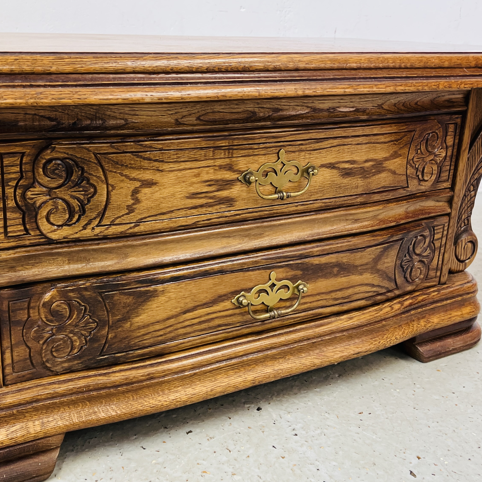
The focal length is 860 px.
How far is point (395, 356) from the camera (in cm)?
122.6
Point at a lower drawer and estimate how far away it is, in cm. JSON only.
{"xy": [207, 298], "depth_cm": 100.2}
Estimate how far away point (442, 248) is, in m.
1.193
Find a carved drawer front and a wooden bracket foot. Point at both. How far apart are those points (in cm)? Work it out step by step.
Carved drawer front: pixel (209, 177), depth ≈ 95.5 cm
Wooden bracket foot: pixel (443, 341), depth ≈ 122.6 cm
Offset in the image plane ≈ 40.3 cm
Depth offset = 122.6 - 95.5 = 27.1 cm
Total distance = √(offset in the image plane² + depth offset²) = √(40.3² + 27.1²) = 48.6 cm
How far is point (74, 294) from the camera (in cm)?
92.7
